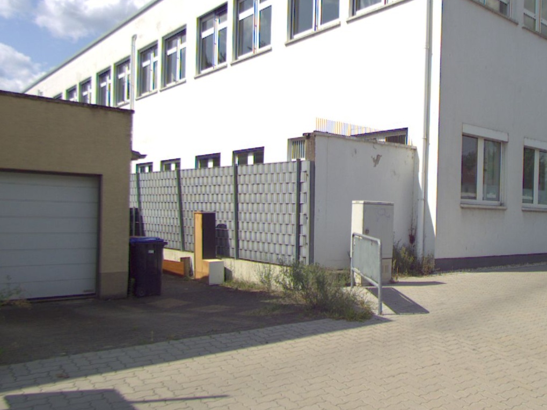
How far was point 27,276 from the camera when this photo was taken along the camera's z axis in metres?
9.56

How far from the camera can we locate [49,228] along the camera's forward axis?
9725 millimetres

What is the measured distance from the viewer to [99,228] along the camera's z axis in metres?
9.94

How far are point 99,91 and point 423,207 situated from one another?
24.2 m

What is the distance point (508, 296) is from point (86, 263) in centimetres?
737

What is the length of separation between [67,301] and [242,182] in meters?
4.27

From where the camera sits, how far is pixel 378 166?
1119 cm

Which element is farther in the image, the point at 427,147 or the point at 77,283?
the point at 427,147

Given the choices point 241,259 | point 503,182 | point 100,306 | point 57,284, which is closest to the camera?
point 100,306

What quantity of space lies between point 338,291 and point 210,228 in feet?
16.0

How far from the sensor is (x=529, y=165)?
52.2 ft

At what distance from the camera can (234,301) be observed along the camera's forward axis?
30.0 ft

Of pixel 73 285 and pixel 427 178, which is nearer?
pixel 73 285

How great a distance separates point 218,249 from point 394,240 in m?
4.92

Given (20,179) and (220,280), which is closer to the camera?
(20,179)

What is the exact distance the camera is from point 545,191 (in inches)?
563

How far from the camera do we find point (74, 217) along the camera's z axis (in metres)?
9.94

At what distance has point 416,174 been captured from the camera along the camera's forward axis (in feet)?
38.8

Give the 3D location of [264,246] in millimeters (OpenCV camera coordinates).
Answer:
(-151, 772, 10541)

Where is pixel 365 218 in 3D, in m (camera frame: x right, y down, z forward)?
(1.61, 0.22, 9.13)

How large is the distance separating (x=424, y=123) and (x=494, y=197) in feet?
9.86

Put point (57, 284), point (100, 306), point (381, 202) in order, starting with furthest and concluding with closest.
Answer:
1. point (381, 202)
2. point (57, 284)
3. point (100, 306)

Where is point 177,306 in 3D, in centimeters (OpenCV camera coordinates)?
(-151, 158, 889)
